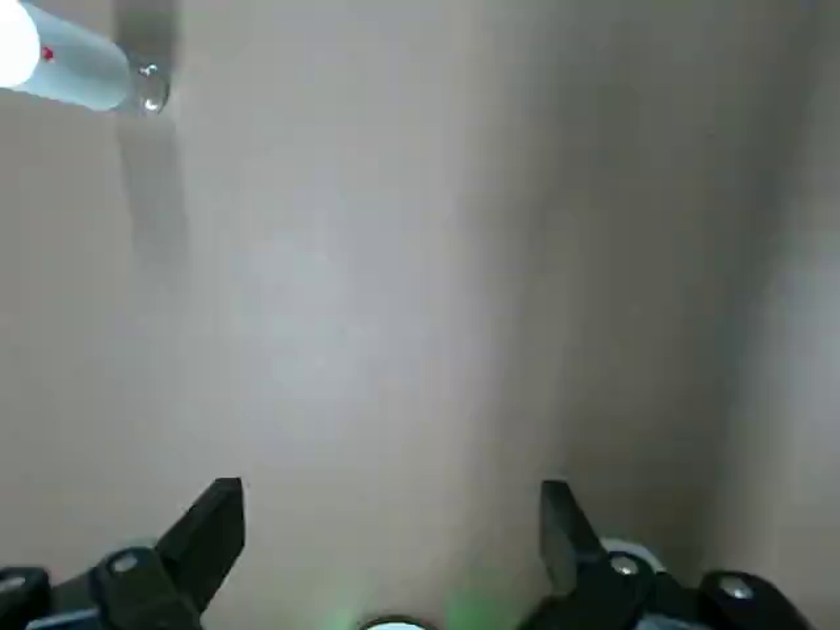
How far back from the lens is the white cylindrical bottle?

Looks like 13.8 in.

